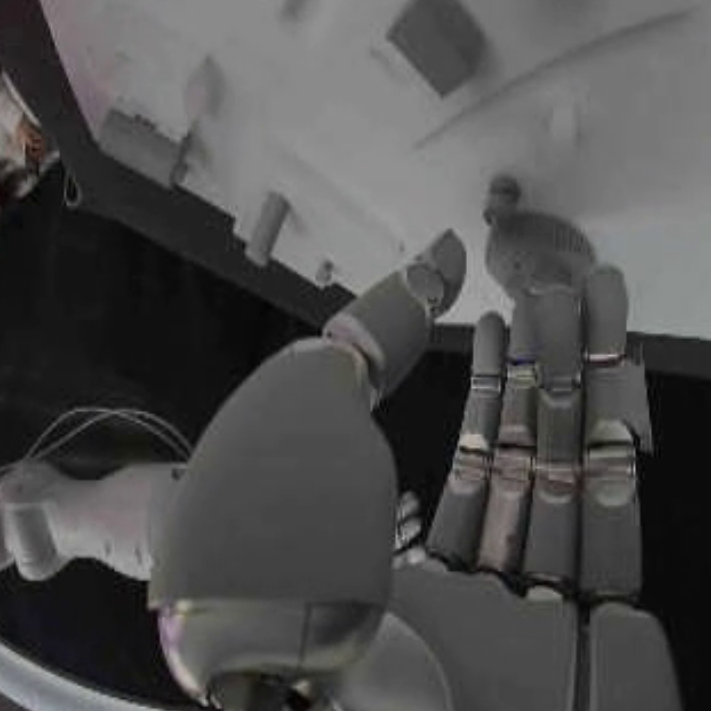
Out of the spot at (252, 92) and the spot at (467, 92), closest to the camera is the spot at (467, 92).
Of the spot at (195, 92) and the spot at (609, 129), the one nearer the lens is the spot at (609, 129).
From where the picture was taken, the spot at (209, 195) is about 25.1 cm away.
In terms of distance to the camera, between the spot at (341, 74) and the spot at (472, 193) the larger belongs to the spot at (472, 193).
